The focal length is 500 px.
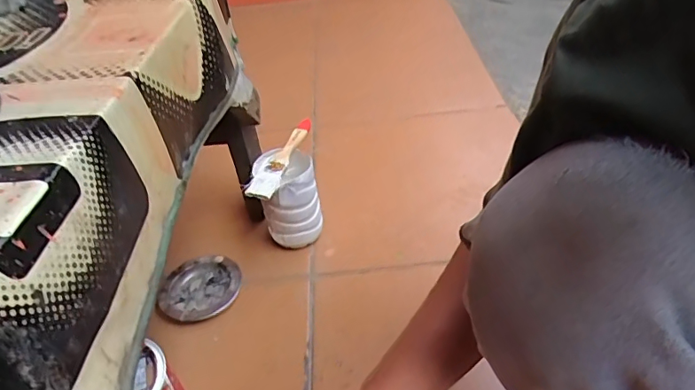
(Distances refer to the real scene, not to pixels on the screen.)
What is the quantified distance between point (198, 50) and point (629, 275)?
0.476 m

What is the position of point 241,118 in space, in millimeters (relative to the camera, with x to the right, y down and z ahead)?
(-154, -111, 723)

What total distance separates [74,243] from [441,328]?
253mm

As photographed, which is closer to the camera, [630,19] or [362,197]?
[630,19]

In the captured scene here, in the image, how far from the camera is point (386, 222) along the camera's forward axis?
0.802 metres

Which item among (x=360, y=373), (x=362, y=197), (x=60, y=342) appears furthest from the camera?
(x=362, y=197)

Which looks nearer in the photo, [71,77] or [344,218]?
[71,77]

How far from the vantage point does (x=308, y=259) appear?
2.401 ft

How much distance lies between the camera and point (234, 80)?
0.608 m

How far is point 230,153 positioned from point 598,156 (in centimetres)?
63.2

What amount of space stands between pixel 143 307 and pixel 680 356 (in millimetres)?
312

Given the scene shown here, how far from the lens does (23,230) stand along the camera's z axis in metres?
0.261

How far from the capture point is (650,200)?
0.186 metres

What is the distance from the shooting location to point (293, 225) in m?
0.722

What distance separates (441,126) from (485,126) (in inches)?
3.55

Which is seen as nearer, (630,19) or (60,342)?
(630,19)

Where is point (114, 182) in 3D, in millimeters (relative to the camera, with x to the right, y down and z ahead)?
(-159, -9, 340)

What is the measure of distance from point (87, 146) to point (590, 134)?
295 millimetres

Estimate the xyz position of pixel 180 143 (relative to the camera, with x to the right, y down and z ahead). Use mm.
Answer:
(-160, -50, 477)

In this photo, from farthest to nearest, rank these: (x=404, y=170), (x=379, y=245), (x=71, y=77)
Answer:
(x=404, y=170) → (x=379, y=245) → (x=71, y=77)

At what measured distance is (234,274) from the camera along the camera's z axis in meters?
0.721

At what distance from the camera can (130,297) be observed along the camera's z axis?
33.4cm

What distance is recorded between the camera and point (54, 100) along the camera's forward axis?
1.203ft
